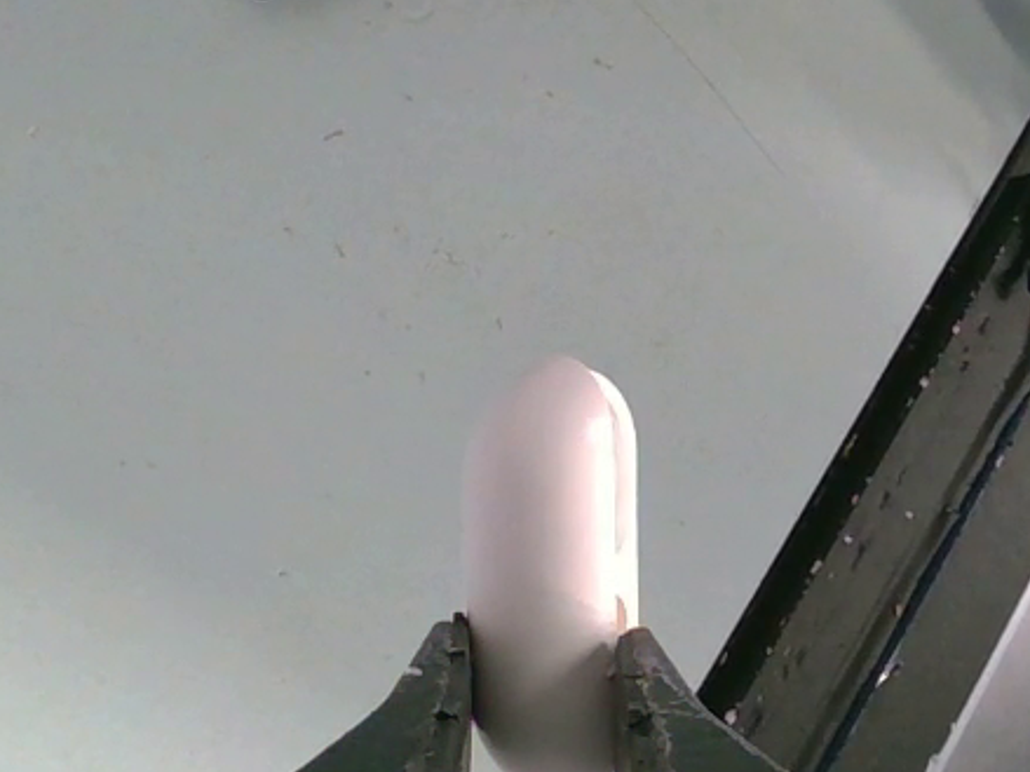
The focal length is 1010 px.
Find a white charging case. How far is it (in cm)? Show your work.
Position in the image: (554, 524)
Endpoints: (465, 583), (637, 583)
Size in the image = 637 - 465 = 172 px
True size ≈ 2.4 cm
Distance from the camera = focal length × true size / size in the image = 1010 × 2.4 / 172 = 14.1 cm
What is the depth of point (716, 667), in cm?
42.9
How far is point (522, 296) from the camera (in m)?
0.373
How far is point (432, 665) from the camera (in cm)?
12.7
